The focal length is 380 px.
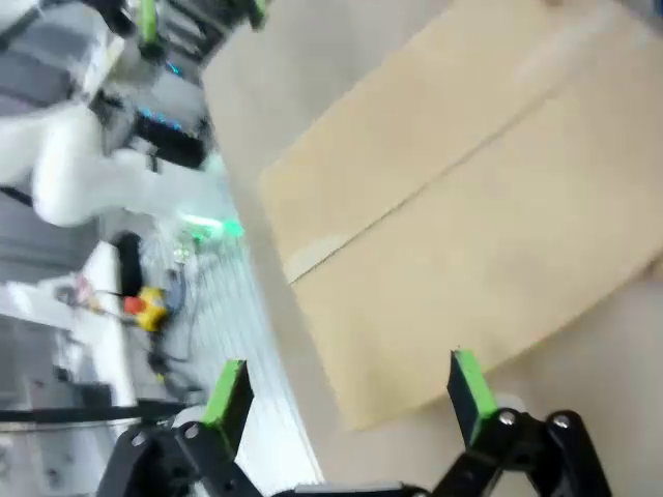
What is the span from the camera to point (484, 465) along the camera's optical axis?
0.075 meters

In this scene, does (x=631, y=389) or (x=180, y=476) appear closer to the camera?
(x=180, y=476)

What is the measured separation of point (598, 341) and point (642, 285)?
0.185 ft

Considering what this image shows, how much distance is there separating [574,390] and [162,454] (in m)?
0.286

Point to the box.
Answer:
(487,198)

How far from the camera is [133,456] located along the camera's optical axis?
79mm

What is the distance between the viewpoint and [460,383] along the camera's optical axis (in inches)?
4.73

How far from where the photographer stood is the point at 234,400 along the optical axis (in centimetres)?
11.6

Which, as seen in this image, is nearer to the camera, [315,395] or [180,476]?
[180,476]

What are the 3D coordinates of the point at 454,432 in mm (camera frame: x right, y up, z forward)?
(116, -155, 304)

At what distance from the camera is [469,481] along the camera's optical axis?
0.241ft

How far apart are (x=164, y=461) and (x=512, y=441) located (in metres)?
0.094

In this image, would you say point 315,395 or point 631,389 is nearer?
point 631,389

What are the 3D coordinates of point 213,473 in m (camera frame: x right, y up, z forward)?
(-0.027, -0.051, 0.077)

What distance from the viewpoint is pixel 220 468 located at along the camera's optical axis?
0.079 m

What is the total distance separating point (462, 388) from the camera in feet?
0.389

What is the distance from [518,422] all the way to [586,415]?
8.45 inches

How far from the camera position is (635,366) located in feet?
0.674
